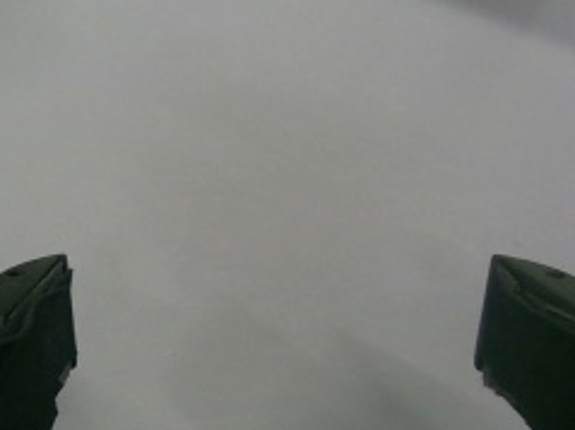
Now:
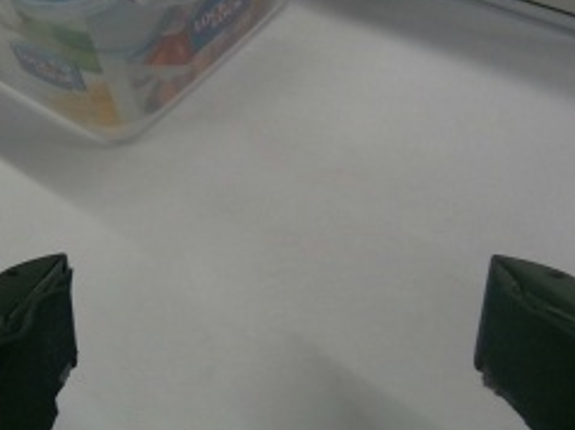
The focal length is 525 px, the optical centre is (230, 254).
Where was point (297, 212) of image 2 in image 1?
[209, 133]
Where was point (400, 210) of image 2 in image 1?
[316, 128]
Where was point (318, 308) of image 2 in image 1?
[232, 229]
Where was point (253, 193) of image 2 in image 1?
[164, 115]
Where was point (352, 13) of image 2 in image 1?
out of view
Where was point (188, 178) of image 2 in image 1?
[94, 102]
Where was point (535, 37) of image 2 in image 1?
out of view
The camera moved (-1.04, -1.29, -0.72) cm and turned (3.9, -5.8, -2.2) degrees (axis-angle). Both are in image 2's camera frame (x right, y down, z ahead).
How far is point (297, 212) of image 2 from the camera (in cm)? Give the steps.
Match in image 1: (209, 133)
Lens distortion: small
With the camera's turn undone = (209, 133) rotated by (-3.9, 5.8, 2.2) degrees = (266, 170)
Parallax in y = 170 - 212 = -42 px
Pixels from centre = 170 - 254 = -84 px
Depth = (focal length * move down - pixels from centre * move ahead) / parallax = (525 * (-1.29) - (-84) * (-0.72)) / (-42) = (-677.25 - 60.48) / (-42) = -737.73 / (-42) = 17.6 cm
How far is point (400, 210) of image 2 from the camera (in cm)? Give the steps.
Match in image 1: (316, 128)
Lens distortion: small
With the camera's turn undone = (316, 128) rotated by (-3.9, 5.8, 2.2) degrees = (374, 167)
Parallax in y = 167 - 210 = -43 px
Pixels from centre = 167 - 254 = -87 px
Depth = (focal length * move down - pixels from centre * move ahead) / parallax = (525 * (-1.29) - (-87) * (-0.72)) / (-43) = (-677.25 - 62.64) / (-43) = -739.89 / (-43) = 17.2 cm
